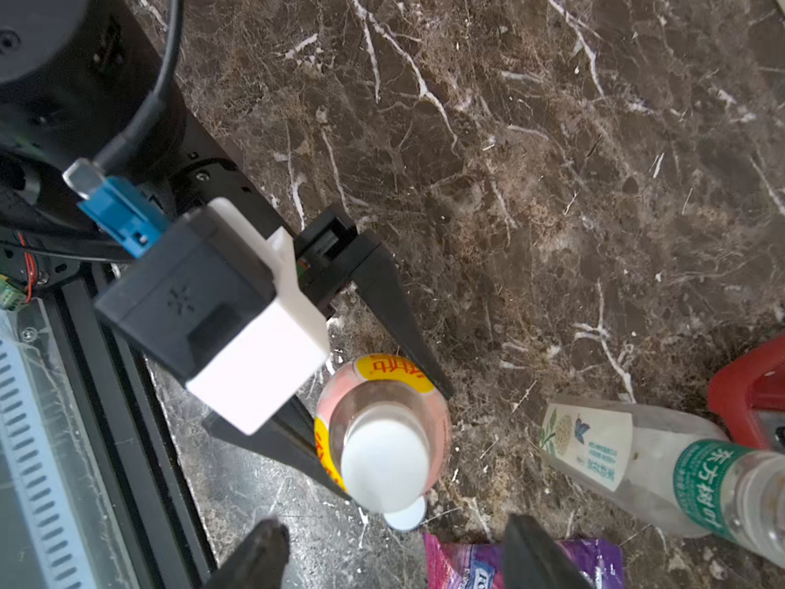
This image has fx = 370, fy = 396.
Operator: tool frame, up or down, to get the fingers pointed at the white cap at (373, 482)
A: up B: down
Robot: B
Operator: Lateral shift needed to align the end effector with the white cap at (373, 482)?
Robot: Left by 0.9cm
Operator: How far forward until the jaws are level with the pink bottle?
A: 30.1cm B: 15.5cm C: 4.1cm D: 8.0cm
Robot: C
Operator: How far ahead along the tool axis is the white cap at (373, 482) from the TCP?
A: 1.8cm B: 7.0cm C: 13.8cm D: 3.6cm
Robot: D
